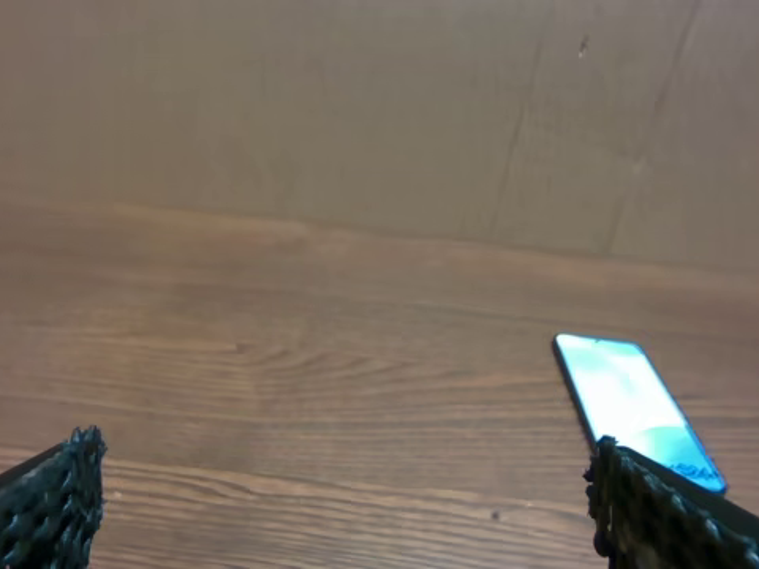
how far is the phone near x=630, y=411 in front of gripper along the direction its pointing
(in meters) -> 0.220
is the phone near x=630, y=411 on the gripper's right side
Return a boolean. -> true
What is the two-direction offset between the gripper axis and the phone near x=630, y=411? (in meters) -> 0.200 to the right, 0.171 down
